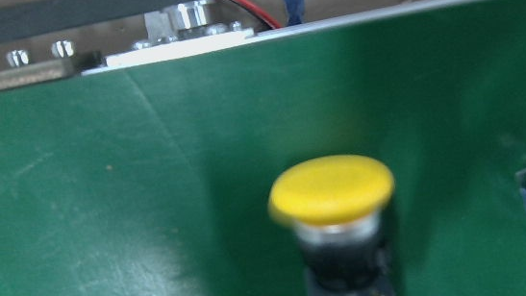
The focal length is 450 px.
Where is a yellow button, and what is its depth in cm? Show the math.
Pixel: (332, 189)
Endpoints: (270, 196), (393, 184)
Apparent size = sqrt((393 - 270)**2 + (196 - 184)**2) = 124 px
Actual size ~ 4.1 cm
Depth = focal length * actual size / apparent size = 450 * 4.1 / 124 = 14.9 cm
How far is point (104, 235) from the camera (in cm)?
15.7
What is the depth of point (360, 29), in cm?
13.9
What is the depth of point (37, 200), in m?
0.151
